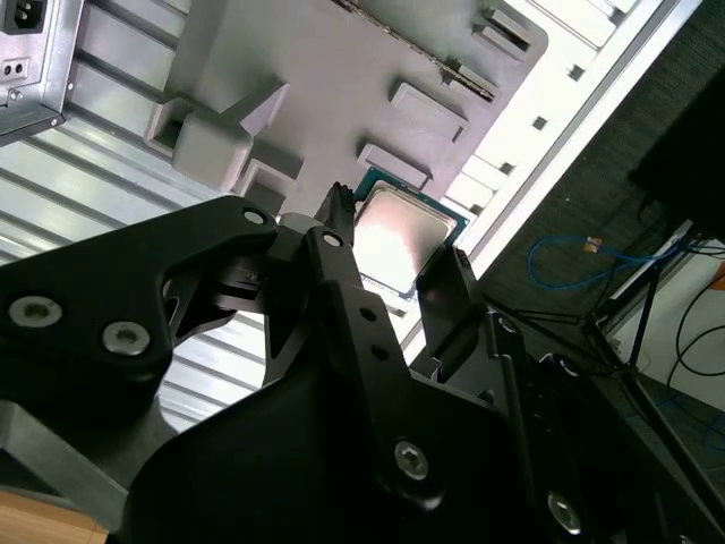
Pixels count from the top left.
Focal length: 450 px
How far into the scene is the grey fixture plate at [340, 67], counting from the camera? About 30.7 cm
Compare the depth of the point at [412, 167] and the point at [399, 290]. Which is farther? The point at [412, 167]
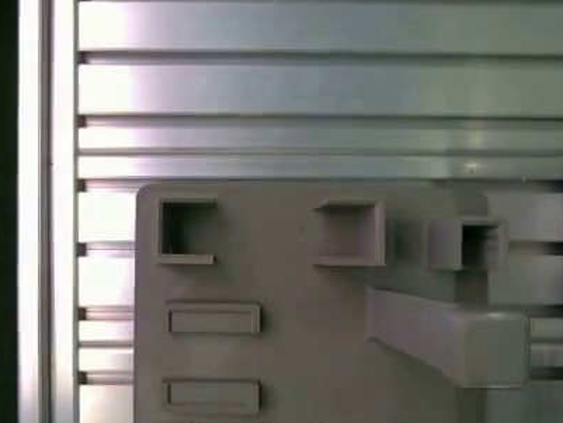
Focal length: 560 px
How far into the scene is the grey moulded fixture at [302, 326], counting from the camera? About 34.0 cm
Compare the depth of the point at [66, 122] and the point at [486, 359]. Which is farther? The point at [66, 122]
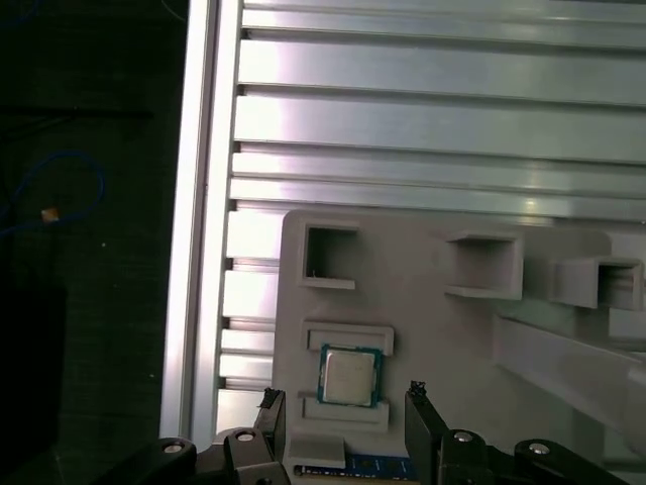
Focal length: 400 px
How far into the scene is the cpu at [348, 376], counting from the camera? About 24.5 cm
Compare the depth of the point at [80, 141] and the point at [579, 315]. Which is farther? The point at [80, 141]
